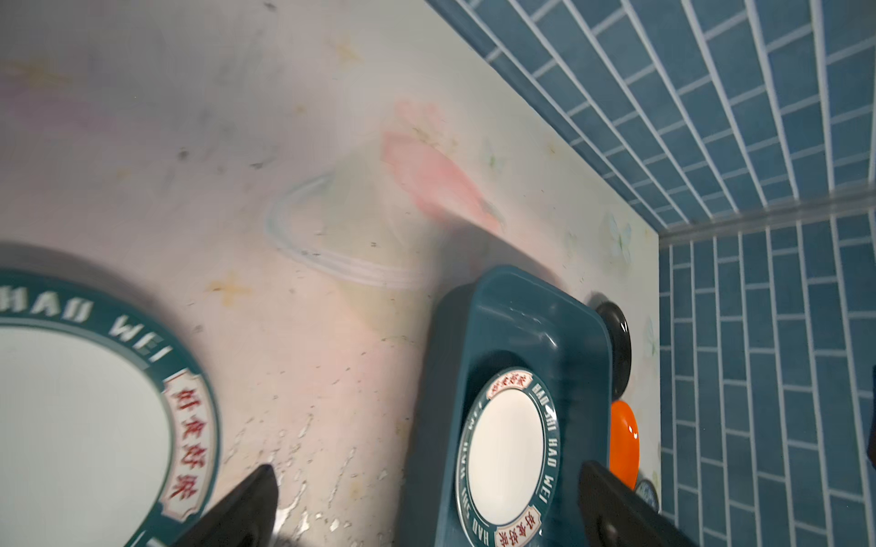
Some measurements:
Q: Which side of the lettered plate at x=111, y=418 would you tap to send it toward the middle of the picture, left or right?
Options: right | left
A: left
Q: If air were blown at the lettered plate at x=111, y=418 from the photo's middle outward, which way would the lettered plate at x=111, y=418 be pushed, left or right?
Options: right | left
A: left
